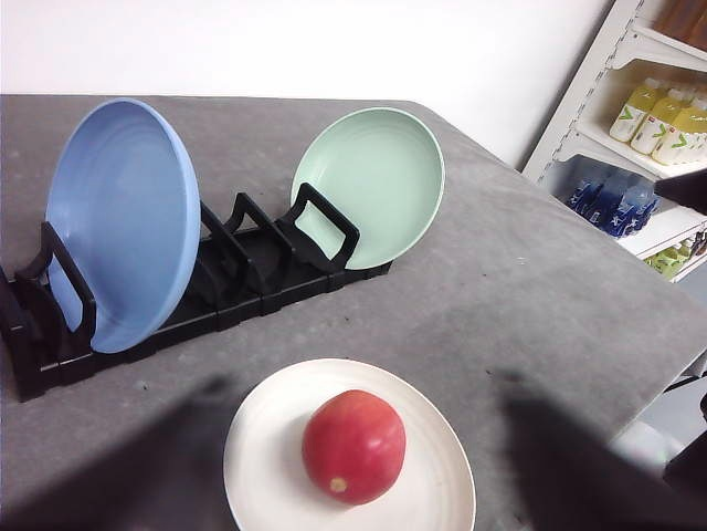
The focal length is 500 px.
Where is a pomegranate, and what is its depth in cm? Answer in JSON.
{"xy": [355, 434], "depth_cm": 35.6}
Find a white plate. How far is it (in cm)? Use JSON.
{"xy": [271, 492], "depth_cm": 37.5}
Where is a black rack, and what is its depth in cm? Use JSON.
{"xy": [263, 268], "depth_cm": 55.1}
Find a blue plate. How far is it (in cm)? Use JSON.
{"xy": [124, 194], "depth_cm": 43.8}
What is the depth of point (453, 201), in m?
0.862
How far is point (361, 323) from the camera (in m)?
0.557
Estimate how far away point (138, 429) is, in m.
0.092
